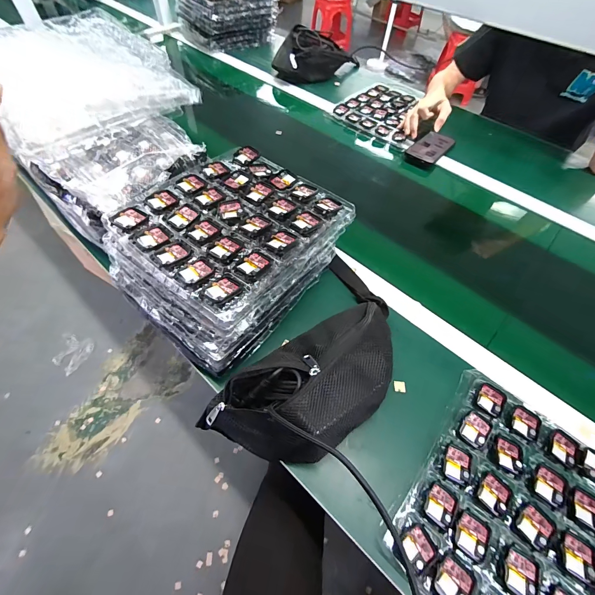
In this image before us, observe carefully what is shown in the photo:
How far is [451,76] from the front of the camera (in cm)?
97.2

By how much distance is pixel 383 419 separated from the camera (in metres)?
0.44

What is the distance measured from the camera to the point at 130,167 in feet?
1.82

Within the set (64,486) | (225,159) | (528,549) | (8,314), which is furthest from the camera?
(8,314)

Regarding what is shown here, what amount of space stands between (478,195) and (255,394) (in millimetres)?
1165

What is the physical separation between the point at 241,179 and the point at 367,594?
1.11m

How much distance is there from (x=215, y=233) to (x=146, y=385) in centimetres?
93.5

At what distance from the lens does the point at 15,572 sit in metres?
0.85

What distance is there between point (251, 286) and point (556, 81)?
1.07 m

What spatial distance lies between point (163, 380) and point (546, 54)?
1.56 metres

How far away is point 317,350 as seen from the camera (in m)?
0.39

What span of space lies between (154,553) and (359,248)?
3.374ft

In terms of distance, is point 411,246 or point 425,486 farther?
point 411,246

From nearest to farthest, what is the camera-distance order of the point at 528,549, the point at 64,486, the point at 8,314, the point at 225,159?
the point at 528,549, the point at 225,159, the point at 64,486, the point at 8,314

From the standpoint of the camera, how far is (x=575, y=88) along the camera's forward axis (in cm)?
82.9

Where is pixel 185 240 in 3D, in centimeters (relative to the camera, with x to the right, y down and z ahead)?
(-15.8, -8.0, 43.5)

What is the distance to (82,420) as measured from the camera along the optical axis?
3.478 ft

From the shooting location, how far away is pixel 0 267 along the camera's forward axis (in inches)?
45.58

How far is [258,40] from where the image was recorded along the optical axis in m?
1.14

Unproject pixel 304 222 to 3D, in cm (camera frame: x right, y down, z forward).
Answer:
(1.1, -11.1, 45.4)

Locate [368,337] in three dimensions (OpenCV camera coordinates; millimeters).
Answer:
(93, 52, 402)

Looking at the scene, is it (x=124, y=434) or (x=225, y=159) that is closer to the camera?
(x=225, y=159)
